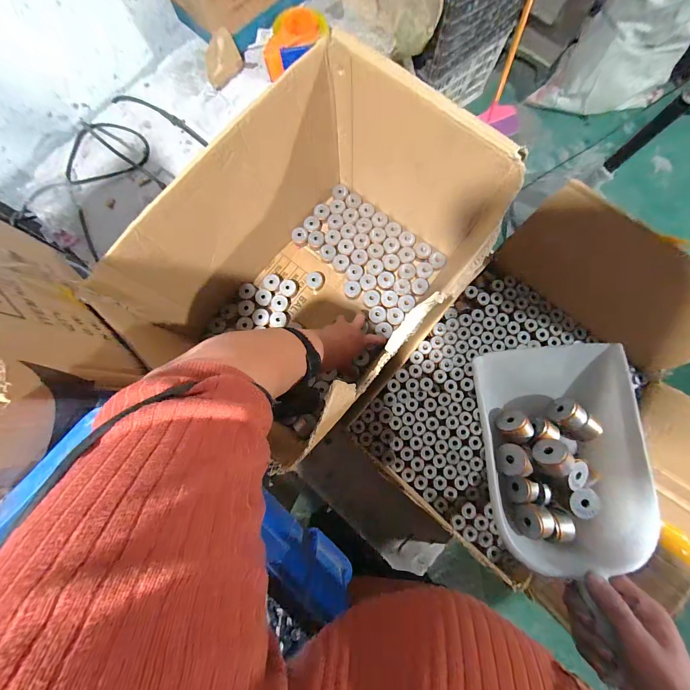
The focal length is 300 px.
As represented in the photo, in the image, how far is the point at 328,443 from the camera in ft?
1.957

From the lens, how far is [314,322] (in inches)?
25.06

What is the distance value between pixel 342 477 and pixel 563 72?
79.75 inches

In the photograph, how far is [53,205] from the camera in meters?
0.669

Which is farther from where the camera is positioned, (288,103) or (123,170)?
(123,170)

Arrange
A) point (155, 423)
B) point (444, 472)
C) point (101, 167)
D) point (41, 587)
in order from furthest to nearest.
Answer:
point (101, 167)
point (444, 472)
point (155, 423)
point (41, 587)

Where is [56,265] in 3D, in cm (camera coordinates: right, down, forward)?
(-35.9, -9.9, 36.9)

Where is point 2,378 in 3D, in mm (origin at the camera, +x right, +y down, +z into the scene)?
(-211, 21, 183)

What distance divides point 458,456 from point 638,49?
1.916 meters

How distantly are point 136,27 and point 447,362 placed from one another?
106.3cm

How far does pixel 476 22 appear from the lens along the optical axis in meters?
1.078

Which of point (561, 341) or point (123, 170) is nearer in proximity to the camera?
point (561, 341)

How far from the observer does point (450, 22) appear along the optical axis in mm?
1020

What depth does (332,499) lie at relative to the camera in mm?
573

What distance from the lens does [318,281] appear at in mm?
625

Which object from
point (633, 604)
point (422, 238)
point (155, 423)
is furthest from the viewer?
point (422, 238)

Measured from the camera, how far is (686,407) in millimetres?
452

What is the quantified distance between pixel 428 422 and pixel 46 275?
0.552 meters

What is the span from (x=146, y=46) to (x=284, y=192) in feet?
2.117

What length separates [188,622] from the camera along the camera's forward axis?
9.6 cm

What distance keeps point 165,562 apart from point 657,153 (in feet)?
7.687

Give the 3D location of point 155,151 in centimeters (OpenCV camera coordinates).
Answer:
(-45.0, -45.9, 70.4)

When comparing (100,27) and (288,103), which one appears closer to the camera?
(288,103)
